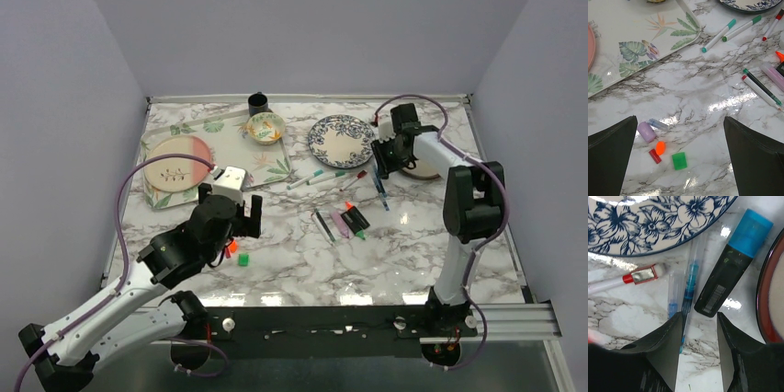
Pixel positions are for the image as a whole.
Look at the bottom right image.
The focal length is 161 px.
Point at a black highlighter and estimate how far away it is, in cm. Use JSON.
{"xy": [723, 281], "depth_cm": 14.9}
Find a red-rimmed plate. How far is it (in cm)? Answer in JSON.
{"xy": [778, 277], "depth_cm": 15.1}
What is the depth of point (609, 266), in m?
0.157
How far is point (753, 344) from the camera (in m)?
0.077
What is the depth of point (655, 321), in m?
0.183
